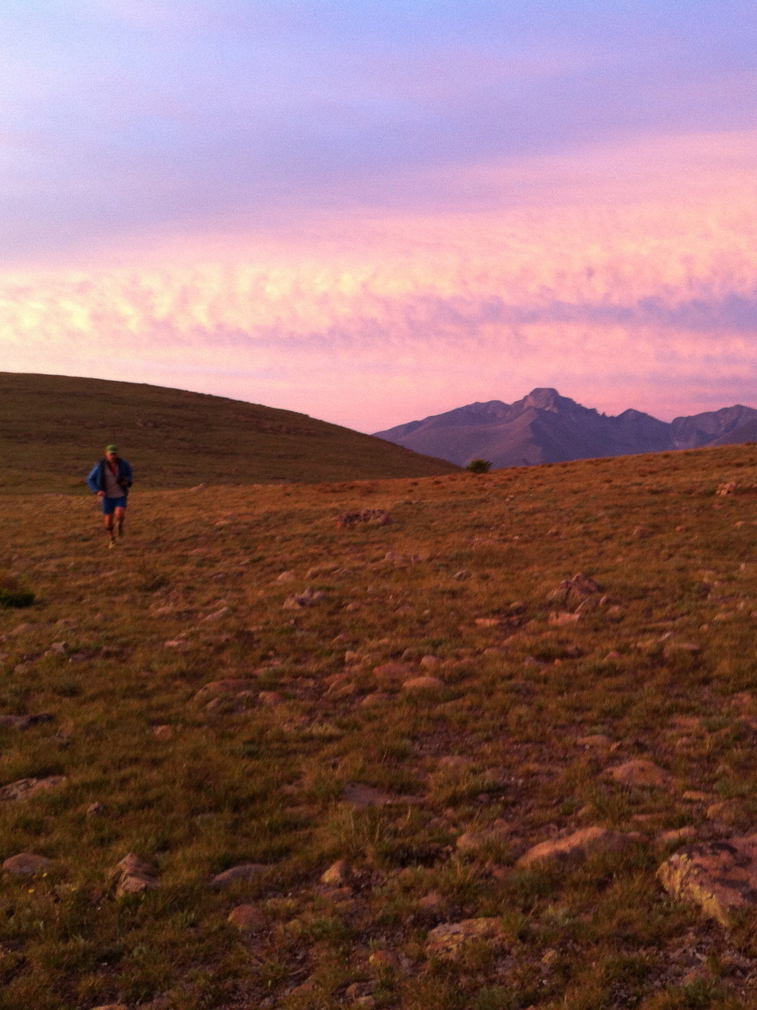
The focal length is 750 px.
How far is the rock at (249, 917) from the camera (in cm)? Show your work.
Edge pixels: (227, 917), (266, 917)
Physical size ≈ 35.2 cm
Size in the image = 266 - 227 = 39 px
Distance = focal length * physical size / size in the image = 750 * 35.2 / 39 = 676.9 cm
